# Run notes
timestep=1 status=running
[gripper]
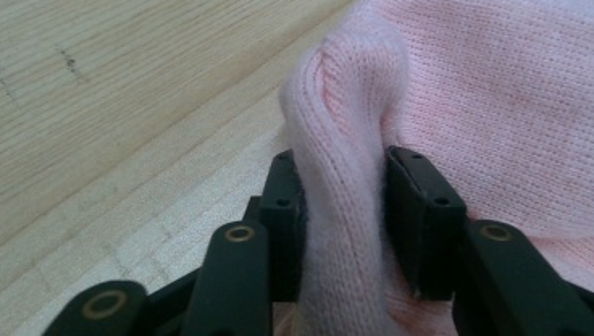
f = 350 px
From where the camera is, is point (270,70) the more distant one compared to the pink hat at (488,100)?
Yes.
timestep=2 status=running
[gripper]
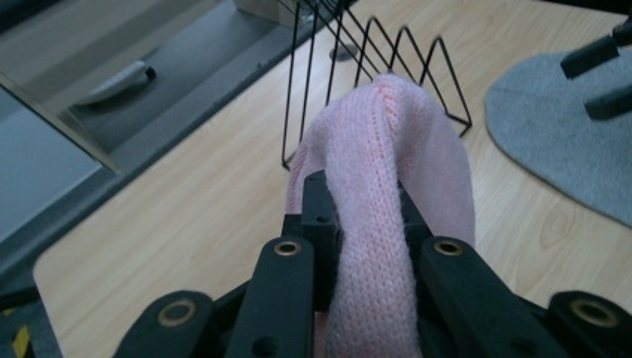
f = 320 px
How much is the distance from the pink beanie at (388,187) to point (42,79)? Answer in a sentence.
The pink beanie at (388,187) and point (42,79) are 141.2 cm apart.
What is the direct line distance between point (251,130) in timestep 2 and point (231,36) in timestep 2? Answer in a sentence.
Measured point to point, point (251,130) in timestep 2 and point (231,36) in timestep 2 are 154.9 cm apart.
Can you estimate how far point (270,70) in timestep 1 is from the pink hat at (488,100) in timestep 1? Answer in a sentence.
The pink hat at (488,100) in timestep 1 and point (270,70) in timestep 1 sit about 7.4 cm from each other.
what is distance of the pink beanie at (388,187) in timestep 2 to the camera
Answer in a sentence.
The distance between the camera and the pink beanie at (388,187) in timestep 2 comes out to 8.4 cm.
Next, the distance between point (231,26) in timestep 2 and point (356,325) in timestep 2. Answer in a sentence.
The 3D distance between point (231,26) in timestep 2 and point (356,325) in timestep 2 comes to 208.9 cm.
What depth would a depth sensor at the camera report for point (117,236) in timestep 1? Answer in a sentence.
Point (117,236) in timestep 1 appears at a camera distance of 11.0 cm.
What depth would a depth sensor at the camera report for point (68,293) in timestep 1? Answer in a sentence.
Point (68,293) in timestep 1 sits 10.5 cm from the camera.
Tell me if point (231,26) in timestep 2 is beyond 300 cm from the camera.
No.
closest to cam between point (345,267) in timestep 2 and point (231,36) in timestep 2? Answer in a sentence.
Of point (345,267) in timestep 2 and point (231,36) in timestep 2, the shallower in depth is point (345,267) in timestep 2.
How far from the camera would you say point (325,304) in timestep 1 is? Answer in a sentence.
The camera depth at point (325,304) in timestep 1 is 7.5 cm.
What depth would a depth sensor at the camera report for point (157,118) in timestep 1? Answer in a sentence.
The distance from the camera to point (157,118) in timestep 1 is 12.1 cm.
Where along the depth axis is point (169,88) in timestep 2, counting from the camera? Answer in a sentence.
From the look of it, point (169,88) in timestep 2 is 163.9 cm from the camera.
